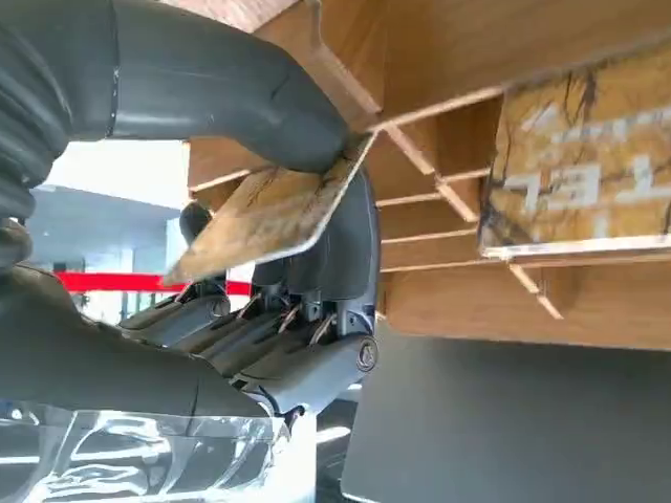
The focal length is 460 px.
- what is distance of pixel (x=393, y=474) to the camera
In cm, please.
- Roughly 25.1 cm from the viewpoint.
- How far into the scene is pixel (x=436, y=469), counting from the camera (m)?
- Around 0.238 m.
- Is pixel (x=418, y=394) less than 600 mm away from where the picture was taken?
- yes
